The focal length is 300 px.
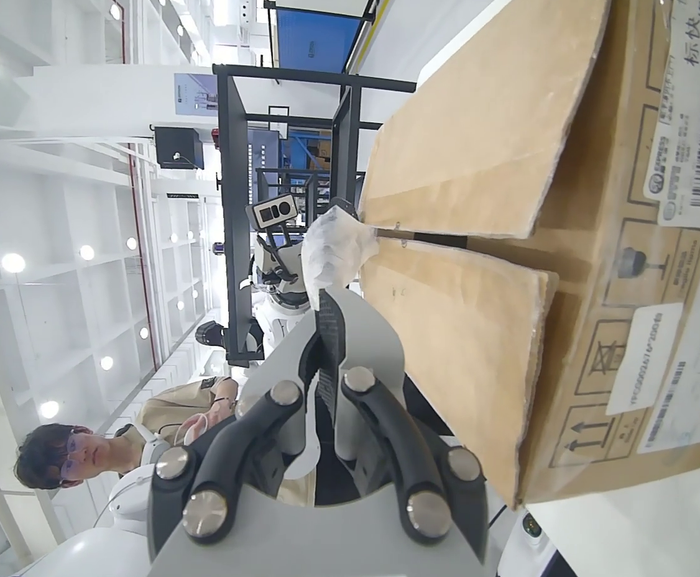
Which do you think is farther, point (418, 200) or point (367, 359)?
point (418, 200)

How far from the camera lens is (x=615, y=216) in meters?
0.106

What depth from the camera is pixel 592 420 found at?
0.421 ft

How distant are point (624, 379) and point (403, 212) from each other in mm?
157

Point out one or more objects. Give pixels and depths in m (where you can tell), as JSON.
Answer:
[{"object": "box", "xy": [644, 290], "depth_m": 0.116}, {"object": "tape", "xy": [336, 251]}]

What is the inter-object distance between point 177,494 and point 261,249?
27.7 cm

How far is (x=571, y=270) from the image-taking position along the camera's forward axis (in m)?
0.119

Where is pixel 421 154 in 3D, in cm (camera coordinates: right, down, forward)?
(5.0, -9.3, 21.4)

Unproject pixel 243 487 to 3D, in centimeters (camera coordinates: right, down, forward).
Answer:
(-2.2, 4.1, 5.9)

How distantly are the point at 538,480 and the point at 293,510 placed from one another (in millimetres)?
129

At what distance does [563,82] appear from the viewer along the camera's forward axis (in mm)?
99

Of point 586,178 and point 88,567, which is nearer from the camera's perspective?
point 586,178

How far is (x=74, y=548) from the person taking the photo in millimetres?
318

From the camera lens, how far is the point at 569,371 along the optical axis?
0.119m

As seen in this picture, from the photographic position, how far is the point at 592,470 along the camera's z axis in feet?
0.448

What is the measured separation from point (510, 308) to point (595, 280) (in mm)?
31

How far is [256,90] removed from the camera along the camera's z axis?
11.849 ft

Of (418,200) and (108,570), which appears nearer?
(418,200)
